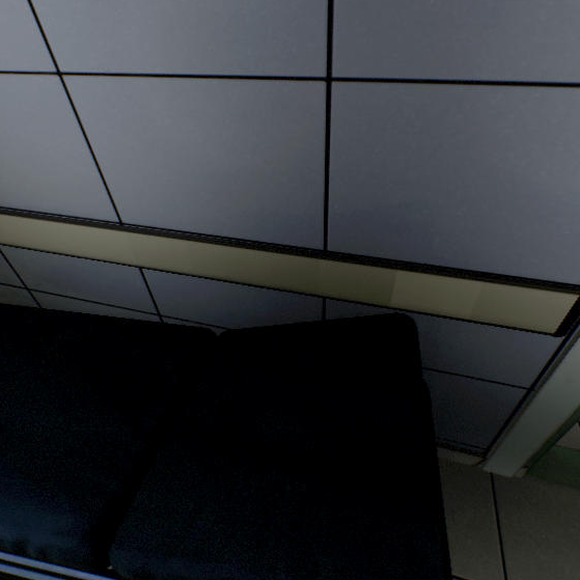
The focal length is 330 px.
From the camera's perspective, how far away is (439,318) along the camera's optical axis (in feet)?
3.76

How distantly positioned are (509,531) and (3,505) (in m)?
1.84

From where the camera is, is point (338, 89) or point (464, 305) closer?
point (338, 89)

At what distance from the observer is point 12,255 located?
1706 mm

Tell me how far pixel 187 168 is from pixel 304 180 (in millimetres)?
392

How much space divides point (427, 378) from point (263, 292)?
0.77 metres

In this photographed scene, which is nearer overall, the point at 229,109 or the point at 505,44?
the point at 505,44

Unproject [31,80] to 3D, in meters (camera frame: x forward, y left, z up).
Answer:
(1.08, 0.79, 0.64)

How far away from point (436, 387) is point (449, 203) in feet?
2.69

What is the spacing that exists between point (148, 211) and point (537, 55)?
1198mm

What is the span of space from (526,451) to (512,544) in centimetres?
39

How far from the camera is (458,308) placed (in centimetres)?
104

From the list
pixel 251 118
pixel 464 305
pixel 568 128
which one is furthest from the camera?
pixel 464 305

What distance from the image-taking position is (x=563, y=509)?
1.43m

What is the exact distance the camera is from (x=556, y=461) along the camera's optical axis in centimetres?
157

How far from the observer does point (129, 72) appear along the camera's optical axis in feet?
3.18

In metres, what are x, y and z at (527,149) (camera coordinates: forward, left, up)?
(0.77, -0.57, 0.33)

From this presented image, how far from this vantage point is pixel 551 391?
1153mm

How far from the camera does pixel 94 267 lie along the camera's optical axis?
1565mm

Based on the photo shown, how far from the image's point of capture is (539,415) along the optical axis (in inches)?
48.9

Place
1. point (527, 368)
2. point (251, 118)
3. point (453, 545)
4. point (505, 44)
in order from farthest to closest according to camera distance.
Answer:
point (453, 545), point (527, 368), point (251, 118), point (505, 44)

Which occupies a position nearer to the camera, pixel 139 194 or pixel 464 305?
pixel 464 305

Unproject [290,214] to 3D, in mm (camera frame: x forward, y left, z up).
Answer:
(1082, -2, 244)
